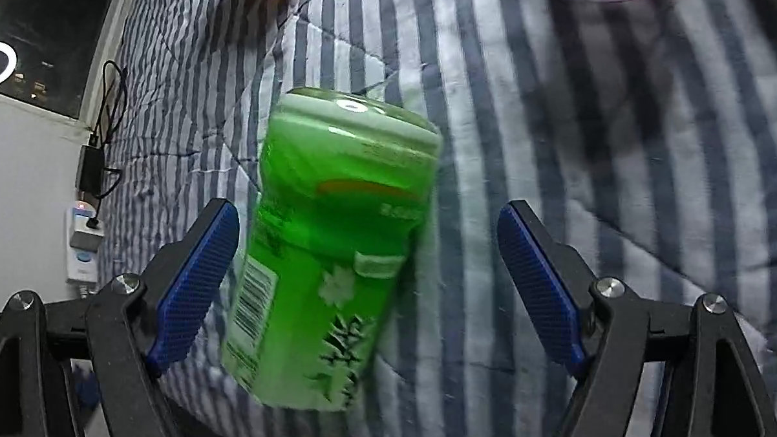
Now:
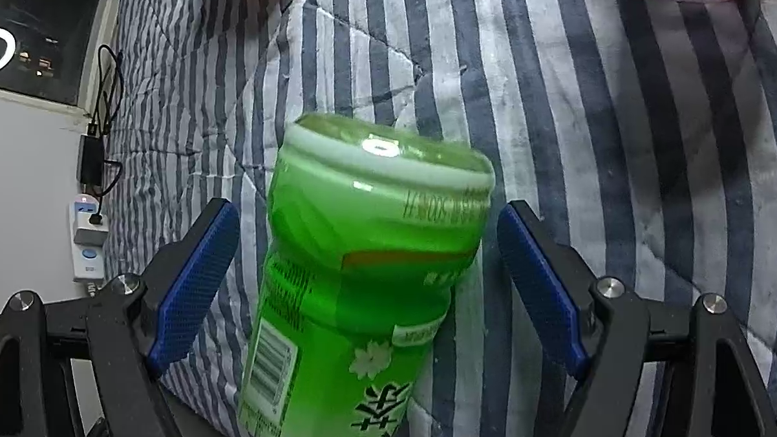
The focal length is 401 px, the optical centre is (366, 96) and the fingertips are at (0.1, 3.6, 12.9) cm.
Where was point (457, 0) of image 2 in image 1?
[421, 13]
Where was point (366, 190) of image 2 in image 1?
[337, 133]
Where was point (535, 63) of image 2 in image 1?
[480, 58]
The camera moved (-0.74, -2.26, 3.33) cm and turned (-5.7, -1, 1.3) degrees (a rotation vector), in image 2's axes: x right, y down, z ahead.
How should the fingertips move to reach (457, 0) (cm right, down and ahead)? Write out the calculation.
Same point in image 1: (421, 13)
Lens distortion: small
With the camera's turn undone = (421, 13) rotated by (5.7, 1, -1.3) degrees = (427, -31)
Shift in y = -31 - 0 = -31 px
Pixels from centre = -31 - 96 = -127 px
Depth = (focal length × move down - pixels from centre × move ahead) / shift = (401 × (-2.26) - (-127) × 3.33) / (-31) = (-906.26 - (-422.91)) / (-31) = -483.35 / (-31) = 15.6 cm
Right of the camera ≈ 3.7 cm
Down from the camera ≈ -3.9 cm
Offset = (right, down, depth) - fingertips = (3.7, -3.9, 15.6) - (0.1, 3.6, 12.9) = (3.6, -7.5, 2.7) cm
Between the fingers? no
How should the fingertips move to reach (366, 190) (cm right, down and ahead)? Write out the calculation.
Same point in image 1: (337, 133)
Lens distortion: small
With the camera's turn undone = (337, 133) rotated by (5.7, 1, -1.3) degrees = (345, 94)
Shift in y = 94 - 190 = -96 px
Pixels from centre = 94 - 96 = -2 px
Depth = (focal length × move down - pixels from centre × move ahead) / shift = (401 × (-2.26) - (-2) × 3.33) / (-96) = (-906.26 - (-6.66)) / (-96) = -899.6 / (-96) = 9.4 cm
Right of the camera = (x - centre x) × depth / focal length = (366 - 366) × 9.4 / 401 = 0.0 cm
Down from the camera = (y - centre y) × depth / focal length = (190 - 96) × 9.4 / 401 = 2.2 cm
Offset = (right, down, depth) - fingertips = (0.0, 2.2, 9.4) - (0.1, 3.6, 12.9) = (-0.1, -1.4, -3.5) cm
Between the fingers? no
